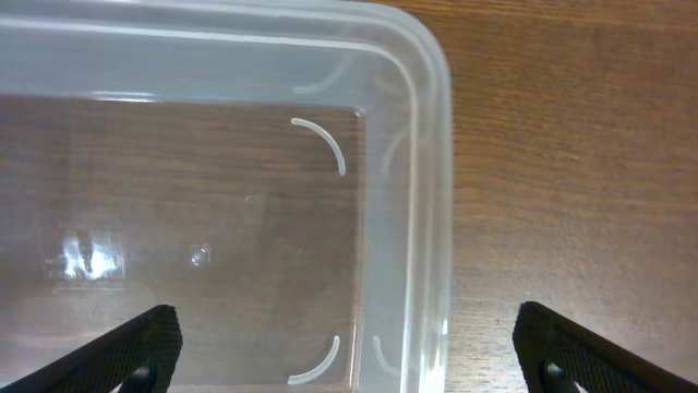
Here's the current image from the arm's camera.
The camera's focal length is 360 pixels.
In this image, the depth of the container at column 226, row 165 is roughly 7.4 inches.
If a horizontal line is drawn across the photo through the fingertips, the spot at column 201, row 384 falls below it.
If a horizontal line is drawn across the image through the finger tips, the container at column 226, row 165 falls above it.
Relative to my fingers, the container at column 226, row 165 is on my left.
